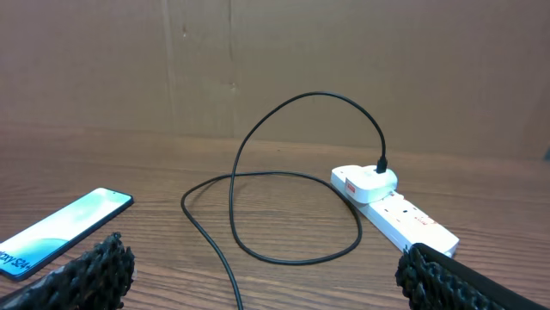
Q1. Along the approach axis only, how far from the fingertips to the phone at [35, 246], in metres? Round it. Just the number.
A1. 0.18

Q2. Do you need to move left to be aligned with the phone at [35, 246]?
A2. yes

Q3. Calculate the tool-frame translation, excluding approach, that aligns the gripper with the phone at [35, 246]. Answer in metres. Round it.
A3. 0.28 to the left / 0.17 down

